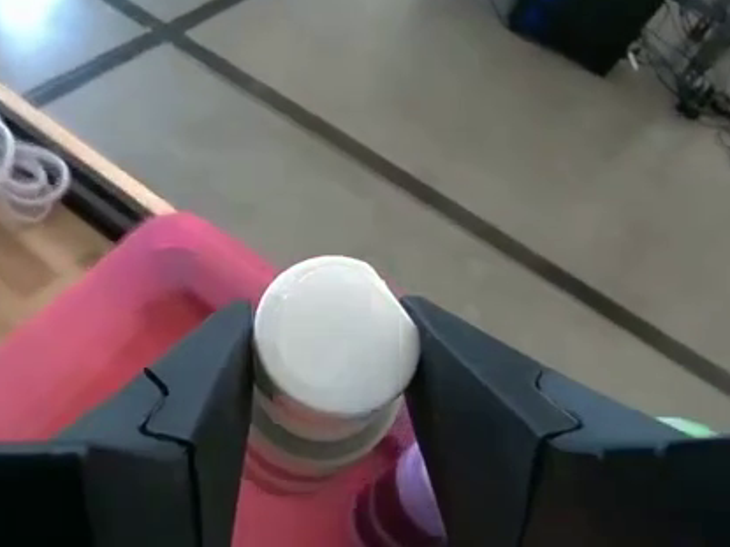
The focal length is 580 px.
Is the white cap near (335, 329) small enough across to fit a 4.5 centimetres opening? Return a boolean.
true

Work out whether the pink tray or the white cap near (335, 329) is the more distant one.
From the camera's viewpoint, the farther of the pink tray and the white cap near (335, 329) is the pink tray.

